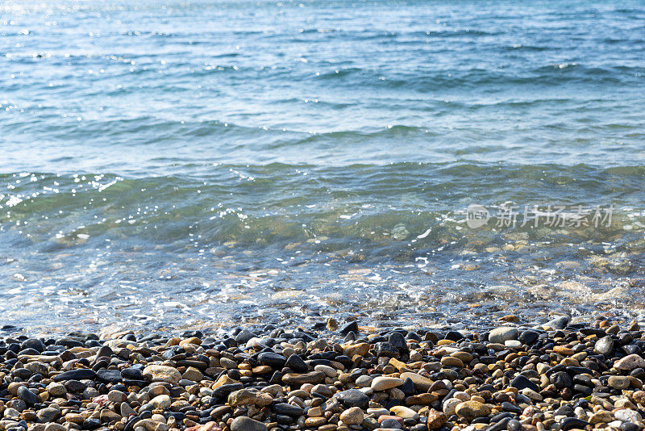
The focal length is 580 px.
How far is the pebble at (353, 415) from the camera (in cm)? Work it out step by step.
Opposite edges: (339, 416), (364, 416)
True span: about 14.0 cm
Span in pixels = 364 - 339 = 25 px
Distance = focal length * true span / span in pixels = 580 * 14.0 / 25 = 324.8 cm
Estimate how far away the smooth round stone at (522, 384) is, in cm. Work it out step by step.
Opposite edges: (513, 378), (538, 391)
True span: about 17.5 cm
Span in pixels = sqrt((538 - 513)^2 + (391 - 378)^2) = 28 px
Distance = focal length * true span / span in pixels = 580 * 17.5 / 28 = 362.5 cm
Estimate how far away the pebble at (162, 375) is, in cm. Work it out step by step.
Opposite edges: (142, 372), (181, 376)
True span: about 25.2 cm
Span in pixels = sqrt((181 - 142)^2 + (376 - 372)^2) = 39 px
Distance = focal length * true span / span in pixels = 580 * 25.2 / 39 = 374.8 cm
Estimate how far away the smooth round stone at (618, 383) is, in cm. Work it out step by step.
Opposite edges: (607, 382), (629, 383)
True span: about 14.0 cm
Span in pixels = sqrt((629 - 607)^2 + (383 - 382)^2) = 22 px
Distance = focal length * true span / span in pixels = 580 * 14.0 / 22 = 369.1 cm
